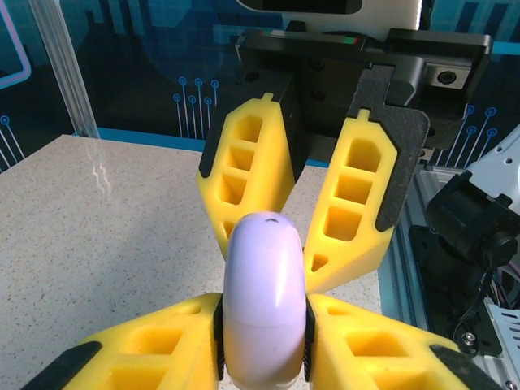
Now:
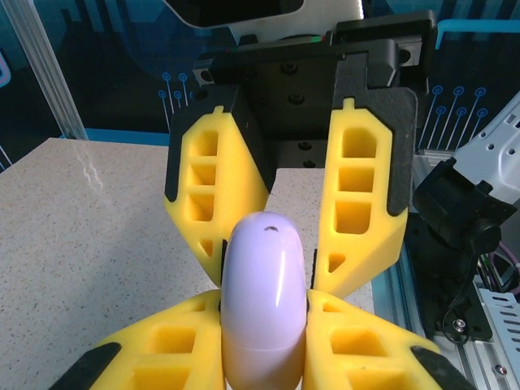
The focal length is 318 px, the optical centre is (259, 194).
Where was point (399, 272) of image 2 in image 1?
[407, 284]
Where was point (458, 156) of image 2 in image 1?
[474, 170]
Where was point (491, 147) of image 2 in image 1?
[508, 161]
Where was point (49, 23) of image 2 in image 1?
[72, 23]
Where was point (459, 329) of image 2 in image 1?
[468, 343]
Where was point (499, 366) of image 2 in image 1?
[509, 382]
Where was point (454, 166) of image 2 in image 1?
[470, 180]
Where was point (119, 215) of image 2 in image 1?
[129, 213]
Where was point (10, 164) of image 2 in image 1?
[23, 157]
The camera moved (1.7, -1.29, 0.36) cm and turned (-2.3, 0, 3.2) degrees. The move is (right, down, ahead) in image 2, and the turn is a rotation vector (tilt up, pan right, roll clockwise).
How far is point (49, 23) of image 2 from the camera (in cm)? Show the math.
In image 1: (72, 23)
Lens distortion: small
Corrected for the turn = (72, 23) rotated by (2.3, 0, -3.2) degrees = (58, 17)
Shift in x = 58 - 49 = 9 px, too small to triangulate
Estimated depth: about 63.9 cm
